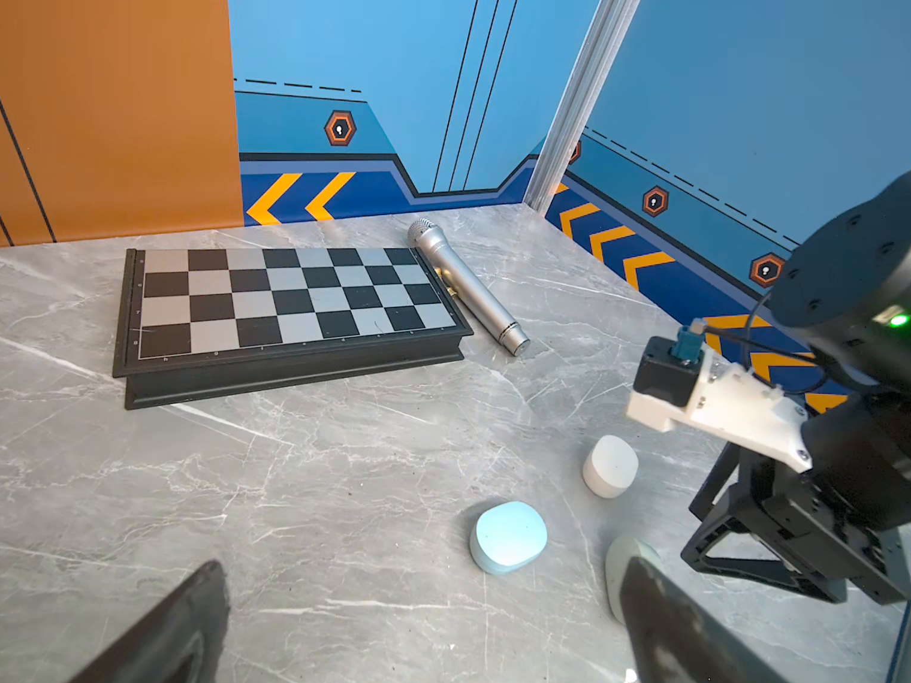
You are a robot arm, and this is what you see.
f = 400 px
If each were laid down on its own shelf, which would need the shorter shelf, the light blue case @ (509, 532) or the black-and-grey chessboard @ (234, 320)? the light blue case
Which of the light blue case @ (509, 532) or the black-and-grey chessboard @ (234, 320) would leave more free room in a box after being packed? the light blue case
